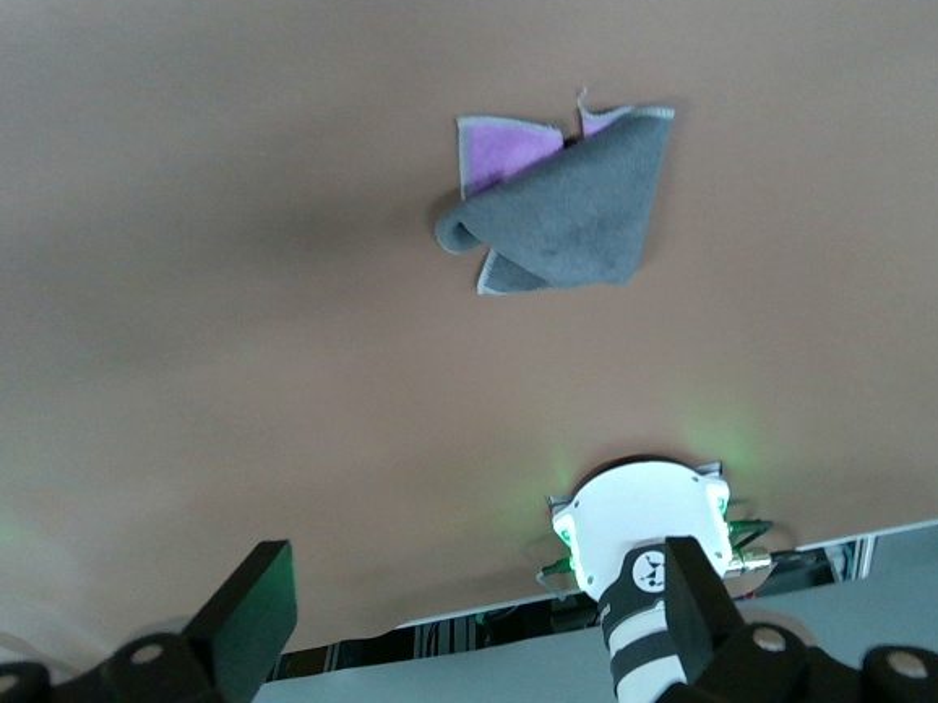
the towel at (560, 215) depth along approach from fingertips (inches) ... 11
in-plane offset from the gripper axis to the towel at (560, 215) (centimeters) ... right: 4; up: 10
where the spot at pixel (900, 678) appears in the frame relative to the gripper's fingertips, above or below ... below
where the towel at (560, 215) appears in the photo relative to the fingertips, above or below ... above
